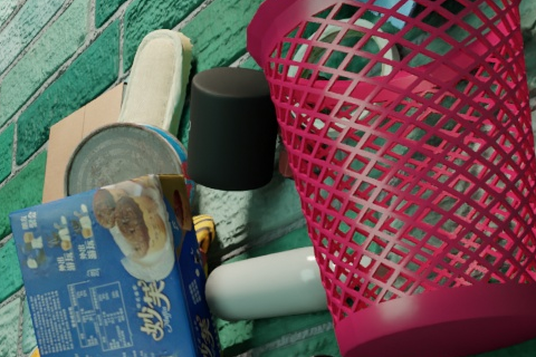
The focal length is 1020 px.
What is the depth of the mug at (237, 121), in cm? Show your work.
Edges: (231, 66), (231, 191)
Actual size ~ 11.2 cm
Size in pixels = 191 - 66 = 125 px
Distance from the camera = focal length * actual size / size in pixels = 1020 * 11.2 / 125 = 91.4 cm
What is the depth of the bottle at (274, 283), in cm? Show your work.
Edges: (207, 302), (321, 278)
Actual size ~ 9.4 cm
Size in pixels = sqrt((321 - 207)**2 + (302 - 278)**2) = 116 px
Distance from the camera = focal length * actual size / size in pixels = 1020 * 9.4 / 116 = 82.7 cm
